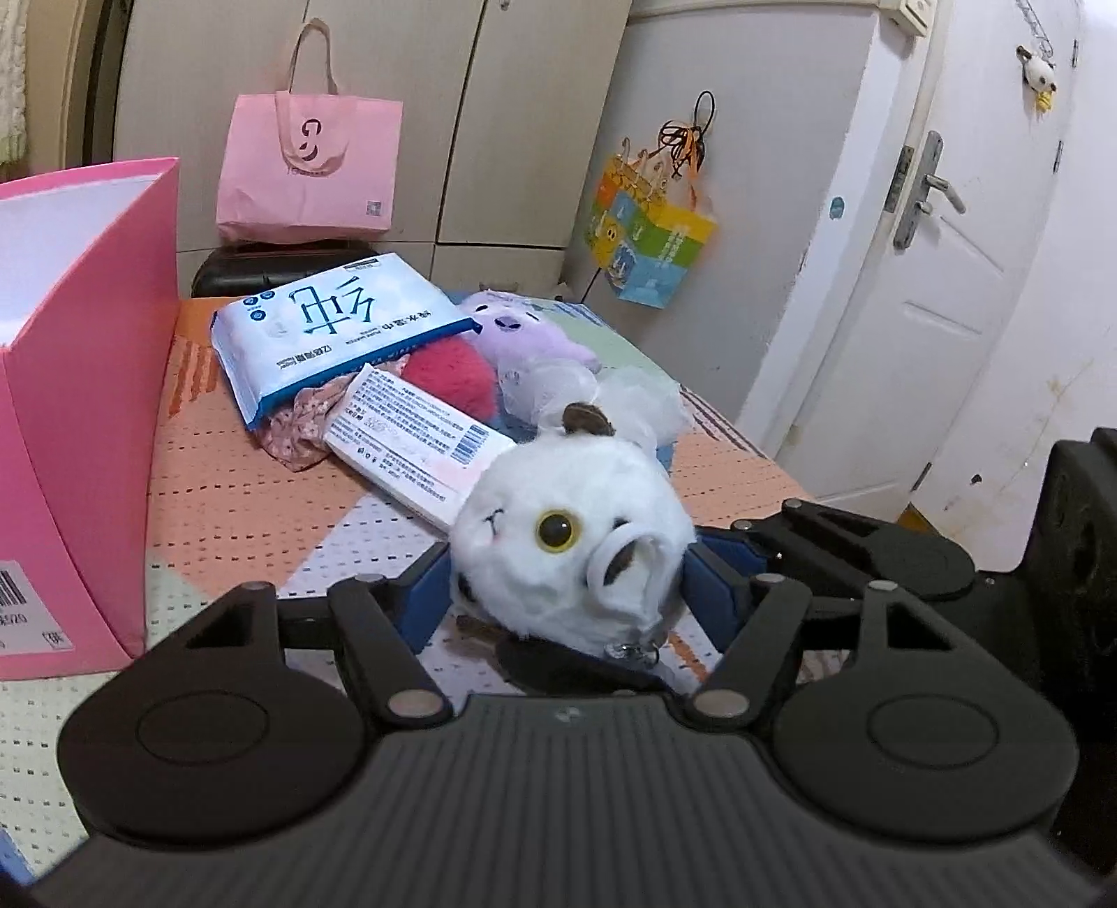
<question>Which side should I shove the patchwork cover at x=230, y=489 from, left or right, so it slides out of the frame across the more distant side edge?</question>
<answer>Left.</answer>
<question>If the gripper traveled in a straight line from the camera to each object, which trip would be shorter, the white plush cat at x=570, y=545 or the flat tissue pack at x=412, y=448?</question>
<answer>The white plush cat.</answer>
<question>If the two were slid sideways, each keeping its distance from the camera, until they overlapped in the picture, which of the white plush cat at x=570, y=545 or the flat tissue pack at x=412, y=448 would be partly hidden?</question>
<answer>The flat tissue pack.</answer>
